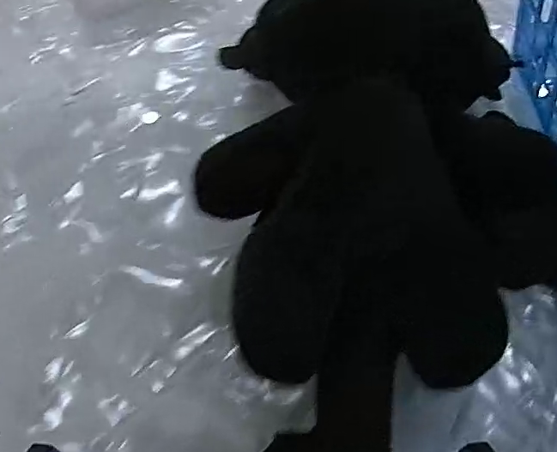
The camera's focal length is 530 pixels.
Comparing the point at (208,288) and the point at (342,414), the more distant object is the point at (208,288).
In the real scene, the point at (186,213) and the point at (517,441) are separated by 0.129 m, point to point.
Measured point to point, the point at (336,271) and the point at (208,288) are 0.059 m apart.
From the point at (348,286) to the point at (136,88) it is 0.131 m.
